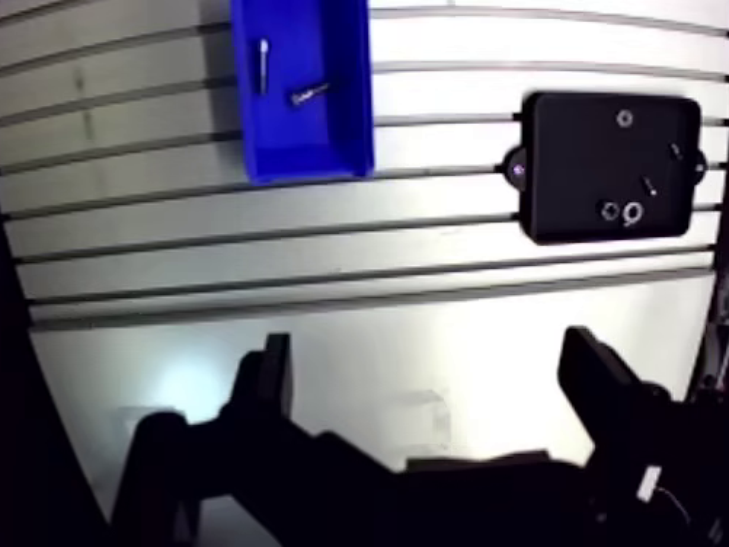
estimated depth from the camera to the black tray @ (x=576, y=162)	0.52m.
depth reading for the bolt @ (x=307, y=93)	0.47m.
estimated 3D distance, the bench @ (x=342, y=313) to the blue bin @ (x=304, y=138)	0.18m.
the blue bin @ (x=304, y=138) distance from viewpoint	0.49m.
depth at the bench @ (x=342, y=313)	0.56m.
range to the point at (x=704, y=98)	0.50m.
